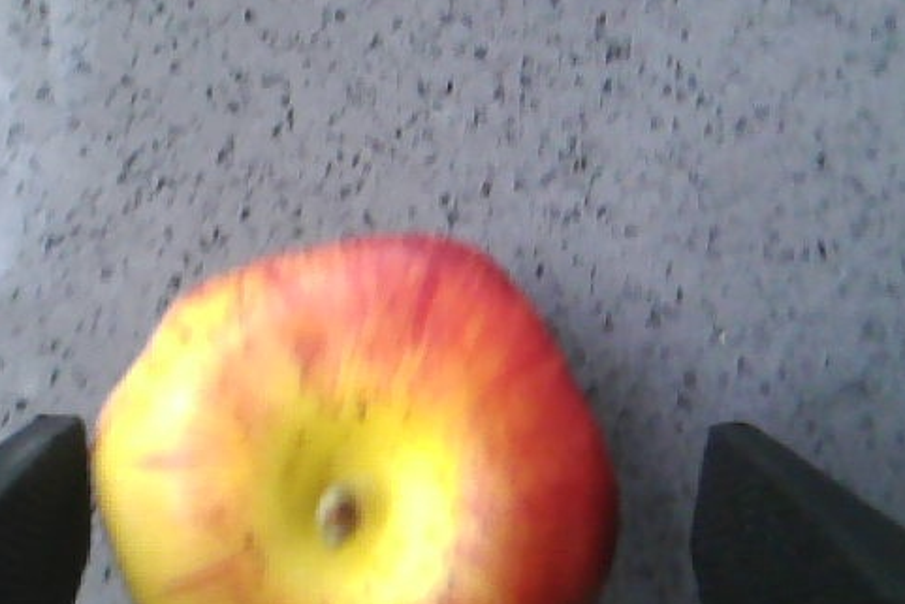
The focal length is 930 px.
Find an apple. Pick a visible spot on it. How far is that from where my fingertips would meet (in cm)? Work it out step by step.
Where the fingertips would meet: at (403, 484), depth ≈ 12.0 cm
Apple: at (354, 476), depth ≈ 12.0 cm
Forward = object depth - fingertip depth = 12.0 - 12.0 = 0.0 cm
Right of the fingertips ≈ -0.6 cm
Down from the fingertips ≈ -0.1 cm
Total distance = √(forward² + right² + down²) = √(0.0² + (-0.6)² + (-0.1)²) = 0.6 cm
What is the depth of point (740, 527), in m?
0.108
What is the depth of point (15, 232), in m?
0.185
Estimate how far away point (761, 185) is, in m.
0.200
